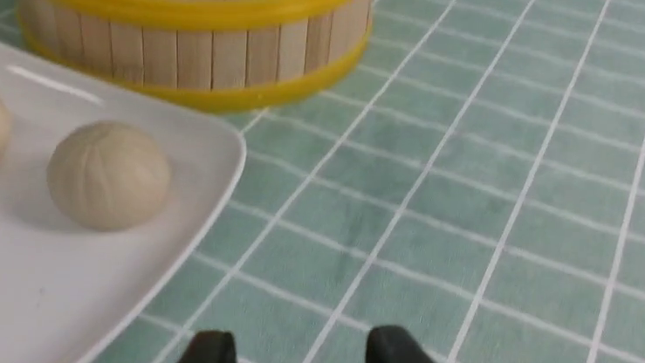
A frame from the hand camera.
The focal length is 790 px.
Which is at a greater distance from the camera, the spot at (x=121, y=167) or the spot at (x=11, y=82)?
I'd go with the spot at (x=11, y=82).
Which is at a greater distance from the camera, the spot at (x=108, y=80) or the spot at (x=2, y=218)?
I'd go with the spot at (x=108, y=80).
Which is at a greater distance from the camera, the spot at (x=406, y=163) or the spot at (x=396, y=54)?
I'd go with the spot at (x=396, y=54).
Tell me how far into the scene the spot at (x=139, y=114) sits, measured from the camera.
Close to 40 cm.
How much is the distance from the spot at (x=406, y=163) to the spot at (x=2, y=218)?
Somewhere around 20 cm.
